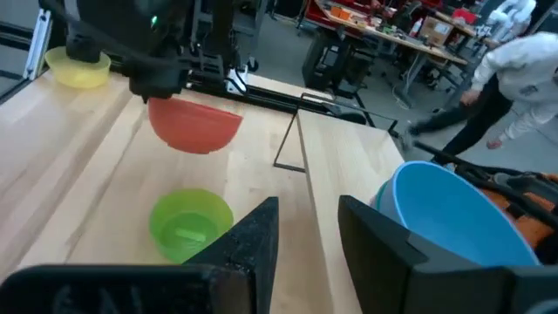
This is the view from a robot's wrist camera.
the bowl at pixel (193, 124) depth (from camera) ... 38.9 centimeters
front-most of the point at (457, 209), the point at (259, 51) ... the point at (457, 209)
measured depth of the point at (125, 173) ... 48.3 centimeters
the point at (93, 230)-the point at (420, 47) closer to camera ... the point at (93, 230)
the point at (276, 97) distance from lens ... 81.6 centimeters
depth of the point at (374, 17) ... 310.1 centimeters
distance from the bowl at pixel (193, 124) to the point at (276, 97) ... 46.1 centimeters
